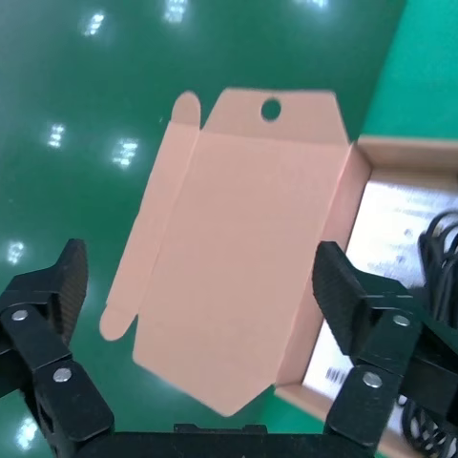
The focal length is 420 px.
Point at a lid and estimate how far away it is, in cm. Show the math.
Location: (250, 239)
Edge pixels: (178, 387), (280, 90)
Apparent span = √((280 − 178)² + (387 − 90)²) = 314 px
Real span ≈ 35.4 cm
Distance = focal length × real span / apparent span = 420 × 35.4 / 314 = 47.4 cm
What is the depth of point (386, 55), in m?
0.41
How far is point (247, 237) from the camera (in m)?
0.45
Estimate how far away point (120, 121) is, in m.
0.64
